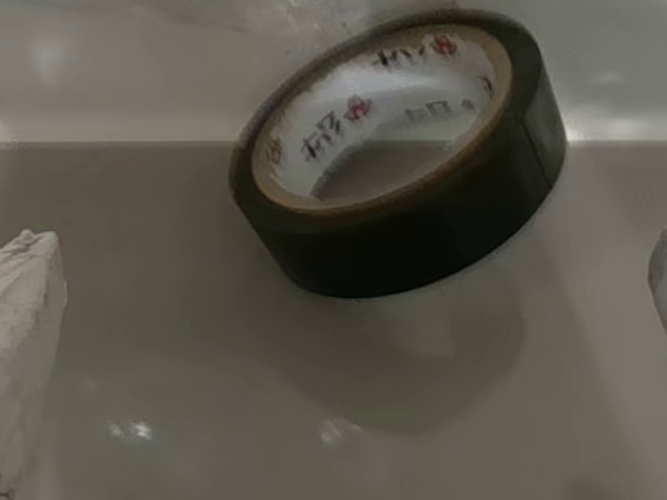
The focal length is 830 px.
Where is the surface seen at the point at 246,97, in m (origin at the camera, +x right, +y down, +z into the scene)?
(-0.023, -0.040, 0.222)

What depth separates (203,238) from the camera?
203mm

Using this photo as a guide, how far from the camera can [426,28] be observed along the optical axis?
0.20 m

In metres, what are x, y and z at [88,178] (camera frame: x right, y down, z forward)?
(-0.065, -0.019, 0.219)

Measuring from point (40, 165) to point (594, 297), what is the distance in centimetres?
14.4

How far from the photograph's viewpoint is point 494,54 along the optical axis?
0.18m

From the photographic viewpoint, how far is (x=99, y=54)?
213mm

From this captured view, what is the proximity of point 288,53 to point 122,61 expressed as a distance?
4.3 centimetres

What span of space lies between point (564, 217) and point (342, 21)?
0.07 metres

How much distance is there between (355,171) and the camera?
0.21m

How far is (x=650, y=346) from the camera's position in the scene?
175mm

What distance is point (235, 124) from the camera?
22.9 centimetres

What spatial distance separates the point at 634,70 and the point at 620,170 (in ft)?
0.08

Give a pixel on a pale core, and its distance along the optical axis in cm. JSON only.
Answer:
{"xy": [399, 152], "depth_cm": 21.7}

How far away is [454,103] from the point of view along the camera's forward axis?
20.5 centimetres
